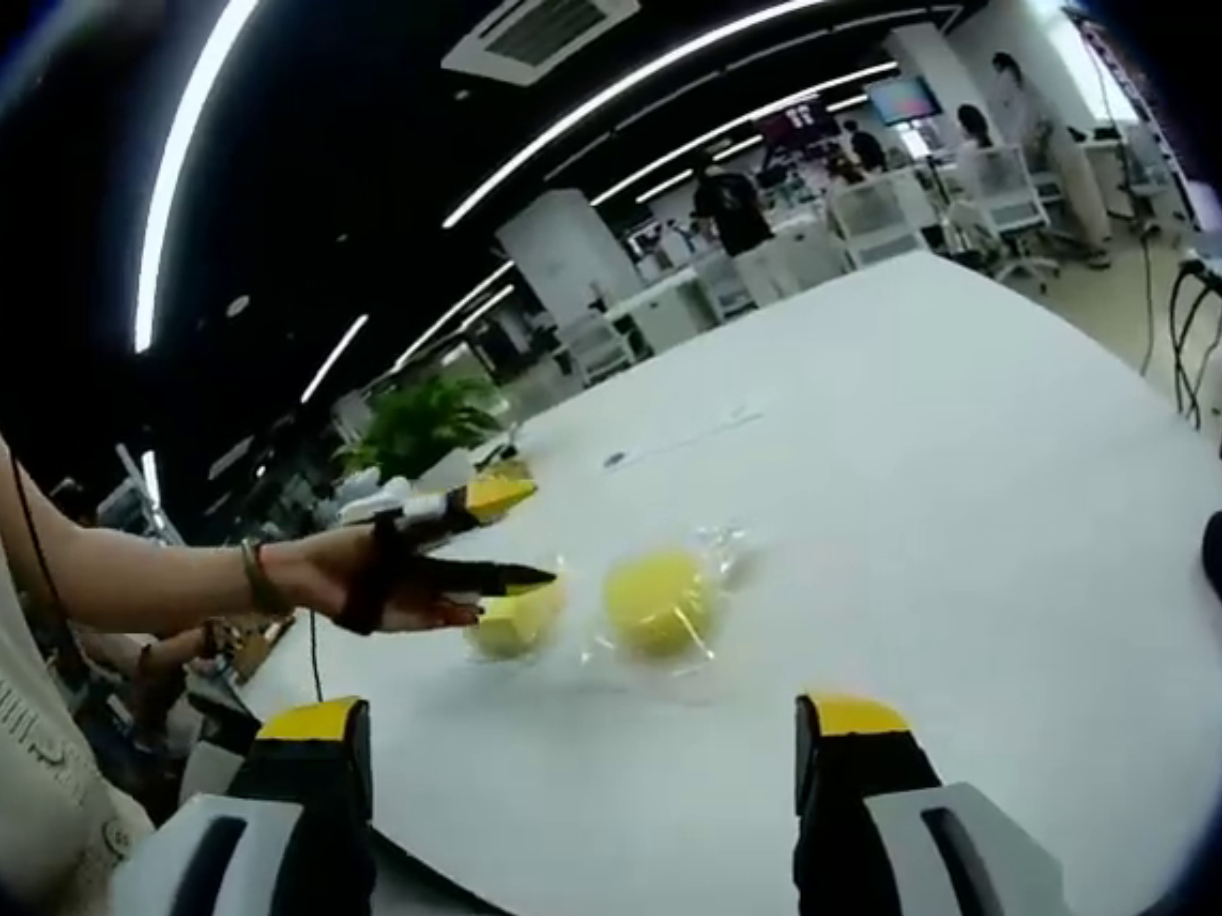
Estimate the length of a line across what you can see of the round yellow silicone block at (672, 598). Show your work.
Real size ≈ 8.1 cm
Opposite edges: (613, 625), (709, 582)
Apparent size = sqrt((709 - 613)^2 + (625 - 582)^2) = 105 px
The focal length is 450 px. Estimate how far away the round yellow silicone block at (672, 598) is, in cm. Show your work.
Distance from the camera = focal length * real size / apparent size = 450 * 8.1 / 105 = 34.7 cm
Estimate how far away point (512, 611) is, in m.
0.431
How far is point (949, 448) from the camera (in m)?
0.288
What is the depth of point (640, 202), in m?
4.891
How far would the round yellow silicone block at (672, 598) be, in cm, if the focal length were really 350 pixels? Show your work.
Distance from the camera = focal length * real size / apparent size = 350 * 8.1 / 105 = 27.0 cm
